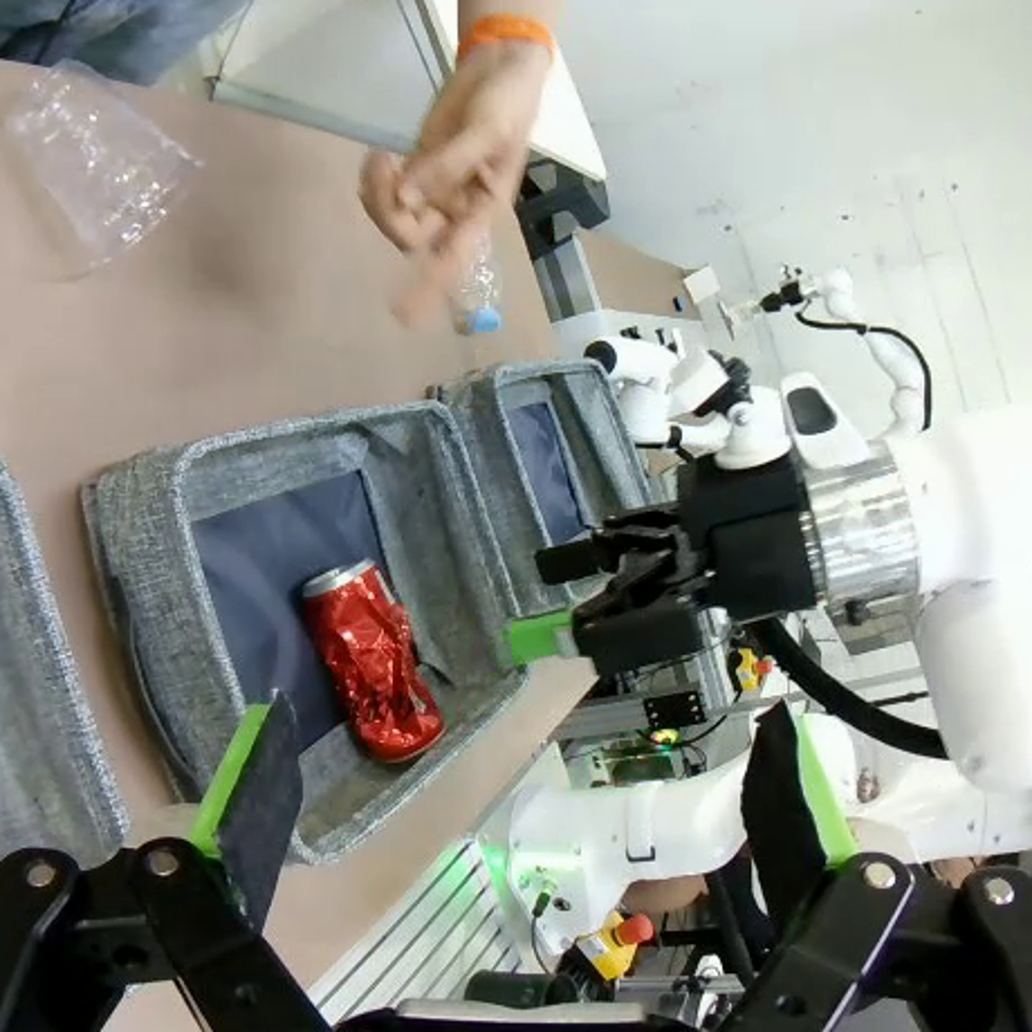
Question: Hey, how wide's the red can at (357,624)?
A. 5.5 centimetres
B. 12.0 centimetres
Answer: A. 5.5 centimetres

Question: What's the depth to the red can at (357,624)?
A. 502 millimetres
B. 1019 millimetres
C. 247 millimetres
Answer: A. 502 millimetres

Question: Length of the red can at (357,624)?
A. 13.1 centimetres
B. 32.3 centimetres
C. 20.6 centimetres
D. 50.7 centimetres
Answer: A. 13.1 centimetres

